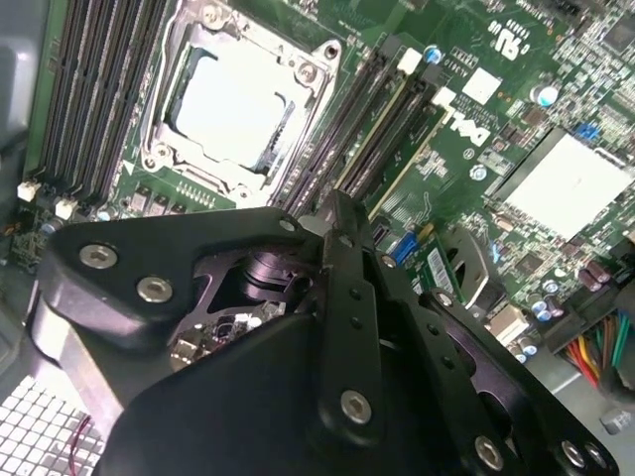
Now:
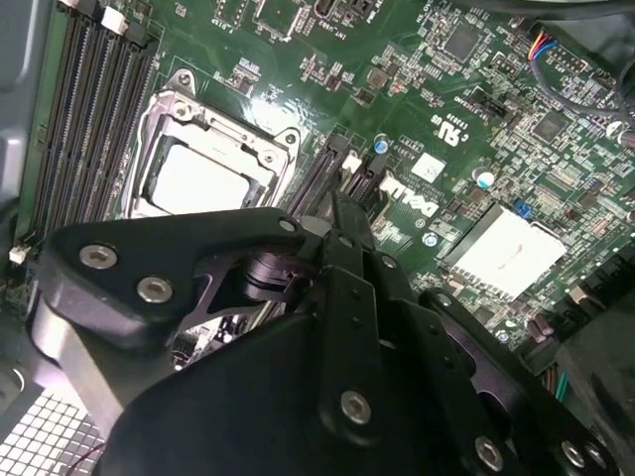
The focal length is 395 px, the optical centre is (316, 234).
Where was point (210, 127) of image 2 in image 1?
[243, 37]
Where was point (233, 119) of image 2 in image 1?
[269, 28]
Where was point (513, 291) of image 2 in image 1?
[566, 232]
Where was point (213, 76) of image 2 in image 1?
out of view
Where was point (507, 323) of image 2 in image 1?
[556, 272]
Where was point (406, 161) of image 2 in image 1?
[457, 78]
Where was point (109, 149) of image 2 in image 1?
[129, 67]
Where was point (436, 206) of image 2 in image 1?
[487, 133]
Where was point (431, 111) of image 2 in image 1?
[489, 17]
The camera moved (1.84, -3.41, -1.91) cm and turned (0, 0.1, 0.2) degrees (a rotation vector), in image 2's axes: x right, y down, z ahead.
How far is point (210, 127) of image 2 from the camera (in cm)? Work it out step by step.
In image 1: (243, 37)
Lens distortion: small
Corrected for the turn = (243, 37) rotated by (0, -0.1, -0.2) degrees = (242, 37)
Shift in y = 37 - 127 = -90 px
Pixels from centre = 37 - 234 = -197 px
Depth = (focal length × move down - pixels from centre × move ahead) / shift = (395 × (-3.41) - (-197) × (-1.91)) / (-90) = (-1346.95 - 376.27) / (-90) = -1723.22 / (-90) = 19.1 cm
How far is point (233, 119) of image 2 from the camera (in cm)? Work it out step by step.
In image 1: (269, 28)
Lens distortion: small
Corrected for the turn = (269, 28) rotated by (0, -0.1, -0.2) degrees = (268, 28)
Shift in y = 28 - 119 = -91 px
Pixels from centre = 28 - 234 = -206 px
Depth = (focal length × move down - pixels from centre × move ahead) / shift = (395 × (-3.41) - (-206) × (-1.91)) / (-91) = (-1346.95 - 393.46) / (-91) = -1740.41 / (-91) = 19.1 cm
